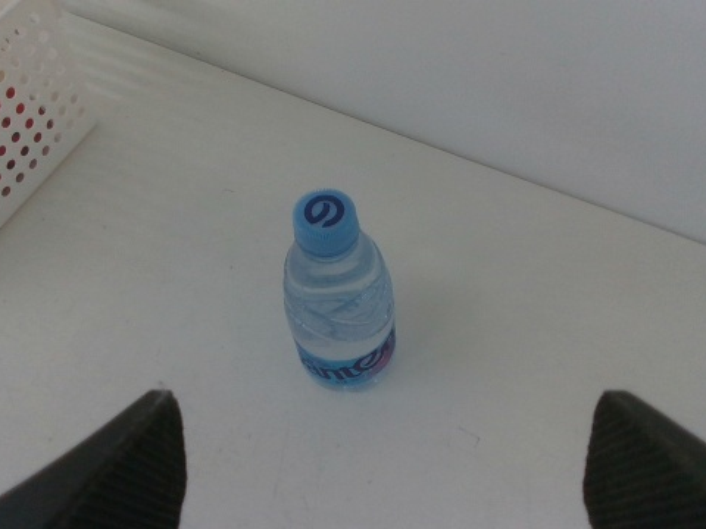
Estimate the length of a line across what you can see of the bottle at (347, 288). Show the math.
Real span ~ 6.1 cm
Opposite edges: (284, 288), (391, 288)
Span in the image = 391 - 284 = 107 px
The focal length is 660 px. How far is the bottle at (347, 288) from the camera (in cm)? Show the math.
Depth = focal length * real span / span in the image = 660 * 6.1 / 107 = 37.6 cm
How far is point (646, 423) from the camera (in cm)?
10.2
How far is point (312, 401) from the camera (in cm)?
43.8
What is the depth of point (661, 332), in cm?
45.3
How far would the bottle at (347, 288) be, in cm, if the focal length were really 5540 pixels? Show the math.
Depth = focal length * real span / span in the image = 5540 * 6.1 / 107 = 315.8 cm
